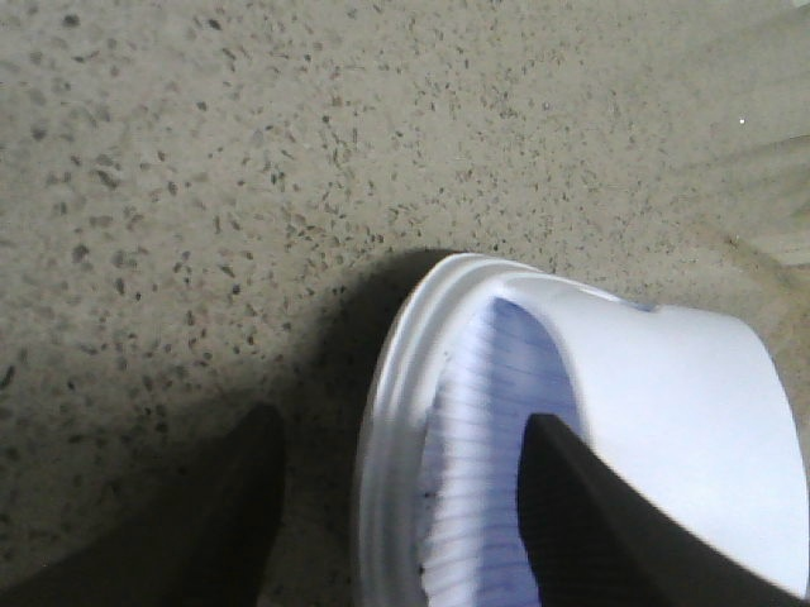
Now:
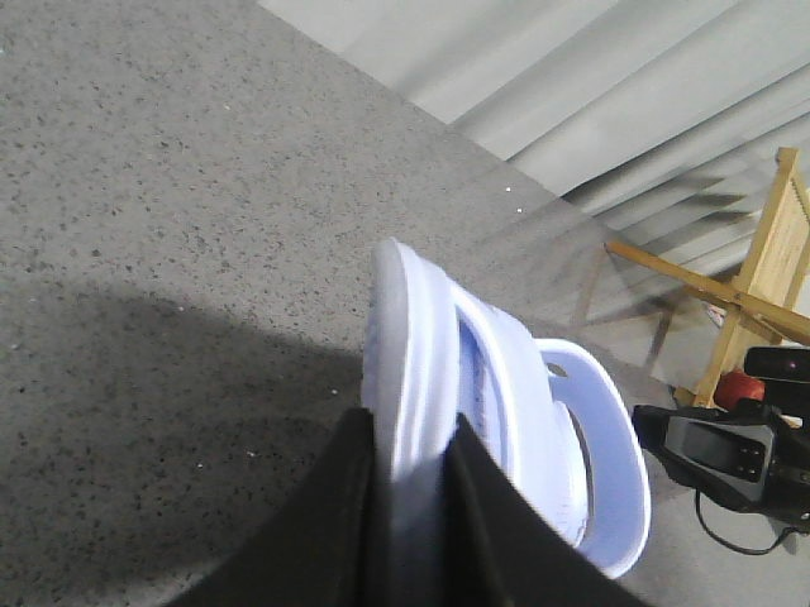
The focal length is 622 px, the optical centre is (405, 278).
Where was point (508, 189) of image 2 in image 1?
out of view
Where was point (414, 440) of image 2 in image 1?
moved
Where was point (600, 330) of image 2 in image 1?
out of view
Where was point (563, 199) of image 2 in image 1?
out of view
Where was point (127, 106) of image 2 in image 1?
out of view
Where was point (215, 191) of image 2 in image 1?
[627, 51]
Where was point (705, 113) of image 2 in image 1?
out of view
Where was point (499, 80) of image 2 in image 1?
out of view
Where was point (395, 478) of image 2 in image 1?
moved
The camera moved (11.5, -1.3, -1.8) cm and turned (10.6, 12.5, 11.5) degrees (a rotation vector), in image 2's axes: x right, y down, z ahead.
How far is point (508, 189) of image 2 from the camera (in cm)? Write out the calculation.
Match in image 1: out of view, so can't triangulate
Estimated depth ≈ 69.0 cm
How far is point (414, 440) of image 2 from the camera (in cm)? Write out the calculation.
Match in image 1: it moved, so can't triangulate
Estimated depth ≈ 10.0 cm
